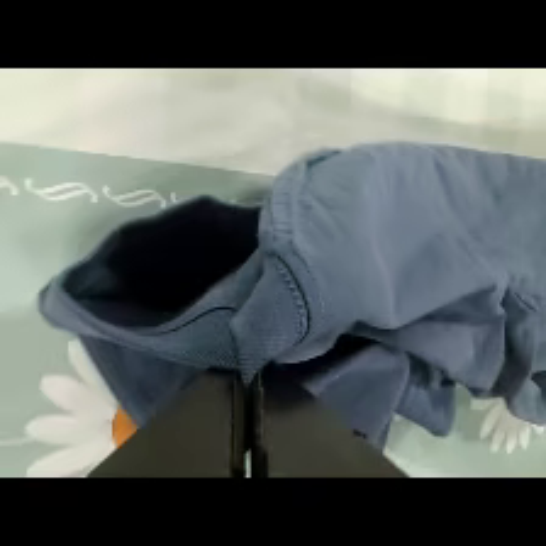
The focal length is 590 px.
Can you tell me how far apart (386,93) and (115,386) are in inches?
9.45

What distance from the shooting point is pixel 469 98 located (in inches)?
15.87

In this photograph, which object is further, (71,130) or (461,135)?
(461,135)

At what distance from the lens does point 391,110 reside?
37.0 cm

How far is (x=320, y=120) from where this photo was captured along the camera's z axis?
343 millimetres

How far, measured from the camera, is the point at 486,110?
1.354ft

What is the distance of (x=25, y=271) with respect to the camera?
0.874ft

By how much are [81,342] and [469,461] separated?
0.32 meters

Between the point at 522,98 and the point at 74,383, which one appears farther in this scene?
the point at 522,98

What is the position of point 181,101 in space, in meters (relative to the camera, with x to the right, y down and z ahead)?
(-0.037, -0.092, 0.297)

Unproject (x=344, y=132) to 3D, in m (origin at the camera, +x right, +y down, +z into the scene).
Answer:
(0.055, -0.090, 0.353)

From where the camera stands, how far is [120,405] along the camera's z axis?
28.8 centimetres

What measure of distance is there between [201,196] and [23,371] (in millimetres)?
119

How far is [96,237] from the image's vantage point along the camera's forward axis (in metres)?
0.28

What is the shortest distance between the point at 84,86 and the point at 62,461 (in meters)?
0.18

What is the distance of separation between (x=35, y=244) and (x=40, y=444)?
94mm

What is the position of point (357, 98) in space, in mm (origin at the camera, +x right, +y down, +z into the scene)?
(62, -111, 355)

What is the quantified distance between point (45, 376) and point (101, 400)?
0.100 ft

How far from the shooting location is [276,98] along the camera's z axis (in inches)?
12.83

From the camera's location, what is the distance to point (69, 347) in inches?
11.01

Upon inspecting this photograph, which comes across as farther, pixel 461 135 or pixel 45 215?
pixel 461 135
